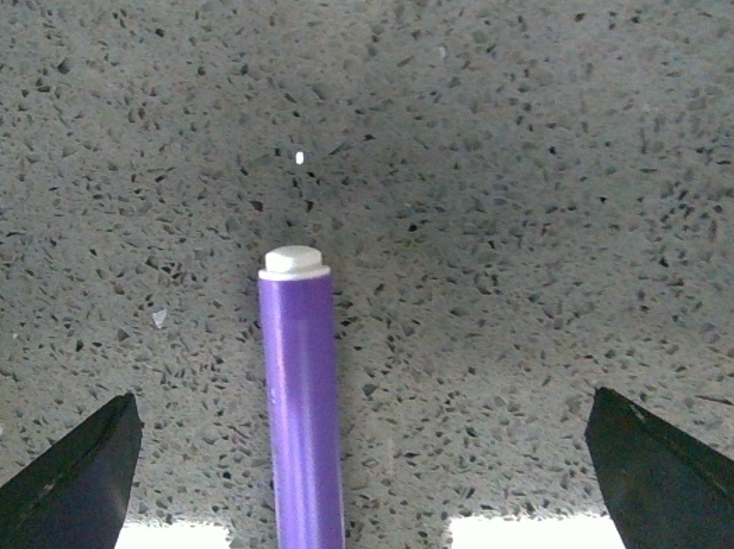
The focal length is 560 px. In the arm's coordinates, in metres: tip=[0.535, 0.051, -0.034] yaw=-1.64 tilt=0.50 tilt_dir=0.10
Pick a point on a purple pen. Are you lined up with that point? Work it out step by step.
Purple pen: pixel (304, 429)
Spot straight below the gripper: (350, 383)
Error right in the picture ≈ -0.009 m
Error up in the picture ≈ -0.009 m
Picture right, in the arm's axes = (cos(yaw), sin(yaw)) = (cos(-1.64), sin(-1.64)) = (-0.069, -0.998)
Picture up, in the arm's axes = (-sin(yaw), cos(yaw)) = (0.998, -0.069)
Move = error right · picture right + error up · picture up = -0.009 · (-0.069, -0.998) + (-0.009) · (0.998, -0.069) = (-0.008, 0.010) m
New position = tip + move = (0.535, 0.051) + (-0.008, 0.010) = (0.527, 0.061) m
Length of the move = √((-0.008)² + 0.010²) = 0.013 m
Lined up (within 0.02 m)? 0.013 < 0.02, so yes
